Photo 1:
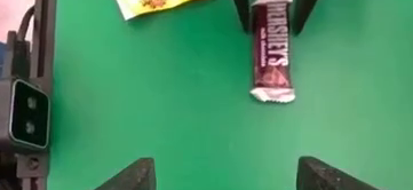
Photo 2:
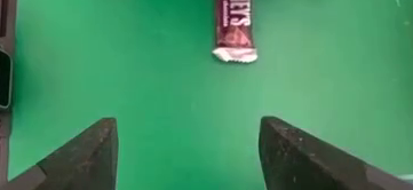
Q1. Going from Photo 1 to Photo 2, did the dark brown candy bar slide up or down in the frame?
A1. Up

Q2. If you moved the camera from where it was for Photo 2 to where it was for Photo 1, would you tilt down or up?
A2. Up

